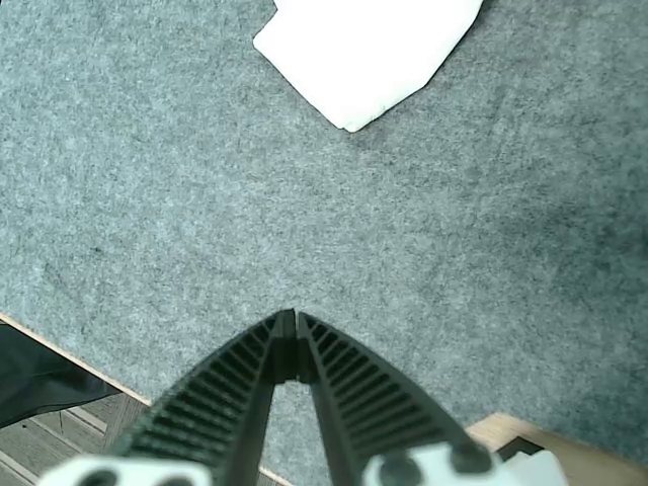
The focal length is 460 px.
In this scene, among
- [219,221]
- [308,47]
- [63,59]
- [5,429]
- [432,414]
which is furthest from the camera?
[5,429]

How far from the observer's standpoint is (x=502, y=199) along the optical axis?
0.776 ft

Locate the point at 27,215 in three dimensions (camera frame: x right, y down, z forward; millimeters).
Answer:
(-216, -21, 336)

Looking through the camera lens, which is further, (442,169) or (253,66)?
(253,66)

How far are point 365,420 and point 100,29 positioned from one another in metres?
0.34

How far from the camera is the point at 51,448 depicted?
3.611 feet

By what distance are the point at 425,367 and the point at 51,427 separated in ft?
3.85

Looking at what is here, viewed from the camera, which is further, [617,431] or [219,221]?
[219,221]

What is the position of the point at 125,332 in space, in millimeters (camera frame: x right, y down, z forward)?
(-132, 59, 308)

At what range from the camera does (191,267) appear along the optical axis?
29.4cm

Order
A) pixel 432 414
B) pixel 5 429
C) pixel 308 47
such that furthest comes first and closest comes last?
pixel 5 429 → pixel 308 47 → pixel 432 414

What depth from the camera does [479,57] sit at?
0.793 feet

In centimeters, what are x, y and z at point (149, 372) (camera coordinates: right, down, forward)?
(-11.3, 8.4, 30.2)

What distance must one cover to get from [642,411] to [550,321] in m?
0.06

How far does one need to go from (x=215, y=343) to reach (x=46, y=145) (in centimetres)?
19.5

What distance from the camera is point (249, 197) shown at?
0.28 m

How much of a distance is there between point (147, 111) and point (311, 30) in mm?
124

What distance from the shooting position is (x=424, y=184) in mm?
249

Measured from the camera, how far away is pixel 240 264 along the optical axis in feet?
0.93

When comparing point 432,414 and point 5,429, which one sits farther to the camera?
point 5,429

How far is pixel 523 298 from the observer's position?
232 mm

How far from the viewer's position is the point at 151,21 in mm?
307

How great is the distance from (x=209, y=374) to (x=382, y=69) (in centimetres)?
20.4
